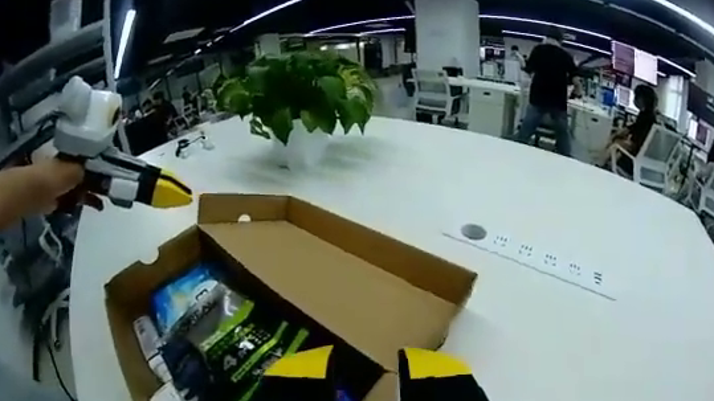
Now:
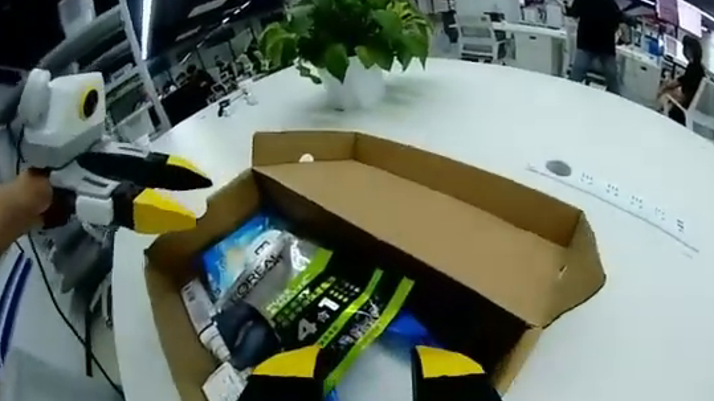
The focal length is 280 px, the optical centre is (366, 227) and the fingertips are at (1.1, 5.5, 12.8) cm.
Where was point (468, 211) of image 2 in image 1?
[373, 273]
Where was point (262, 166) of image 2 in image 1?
[206, 223]
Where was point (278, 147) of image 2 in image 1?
[221, 207]
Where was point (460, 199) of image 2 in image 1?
[367, 260]
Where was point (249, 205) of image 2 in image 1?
[192, 257]
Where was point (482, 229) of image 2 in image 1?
[378, 289]
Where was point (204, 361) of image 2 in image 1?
[151, 381]
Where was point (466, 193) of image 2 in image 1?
[372, 257]
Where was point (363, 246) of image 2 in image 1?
[274, 302]
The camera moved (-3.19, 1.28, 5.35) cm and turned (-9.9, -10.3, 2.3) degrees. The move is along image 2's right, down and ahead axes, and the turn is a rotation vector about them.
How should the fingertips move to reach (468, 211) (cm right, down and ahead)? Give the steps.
In image 1: (373, 273)
Lens distortion: too large to triangulate
Depth by eye ≈ 25.8 cm
Right of the camera ≈ 9.9 cm
Down from the camera ≈ -1.5 cm
From the fingertips = (right, down, depth) − fingertips = (9.9, -1.5, 25.8) − (1.1, 5.5, 12.8) = (8.8, -7.0, 13.0) cm
Would the fingertips close on that exact spot? no
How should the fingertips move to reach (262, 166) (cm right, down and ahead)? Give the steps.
In image 1: (206, 223)
Lens distortion: too large to triangulate
Depth by eye ≈ 28.8 cm
Right of the camera ≈ -11.4 cm
Down from the camera ≈ -6.7 cm
From the fingertips = (right, down, depth) − fingertips = (-11.4, -6.7, 28.8) − (1.1, 5.5, 12.8) = (-12.5, -12.2, 16.0) cm
Would the fingertips close on that exact spot? no
